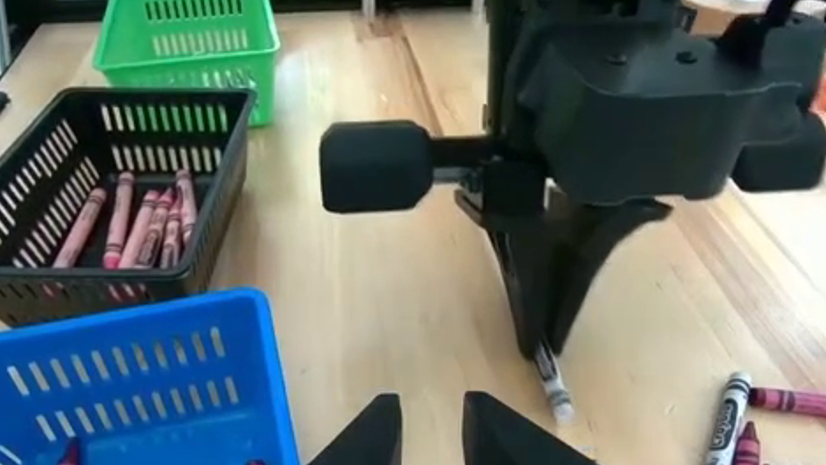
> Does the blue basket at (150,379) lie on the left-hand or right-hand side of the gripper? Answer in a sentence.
The blue basket is positioned to the gripper's left.
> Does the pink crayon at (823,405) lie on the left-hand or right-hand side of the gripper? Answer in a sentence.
The pink crayon at (823,405) is positioned to the gripper's right.
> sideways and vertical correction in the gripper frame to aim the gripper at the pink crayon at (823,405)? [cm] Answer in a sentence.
The in-plane displacement from the gripper axis to the pink crayon at (823,405) amounts to 17.2 centimeters right and 6.2 centimeters down.
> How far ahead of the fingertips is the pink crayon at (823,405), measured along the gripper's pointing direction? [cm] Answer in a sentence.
The forward offset of the pink crayon at (823,405) from the gripper's fingertips along the gripper's axis is 11.2 centimeters.
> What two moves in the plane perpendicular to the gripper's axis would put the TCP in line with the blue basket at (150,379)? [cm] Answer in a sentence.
Aligning the claw with the blue basket at (150,379) in the tool frame takes 9.9 centimeters left and 4.2 centimeters down.
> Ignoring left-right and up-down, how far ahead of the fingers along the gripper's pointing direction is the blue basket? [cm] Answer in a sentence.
The along-axis distance from the fingertips to the blue basket works out to 9.7 centimeters.
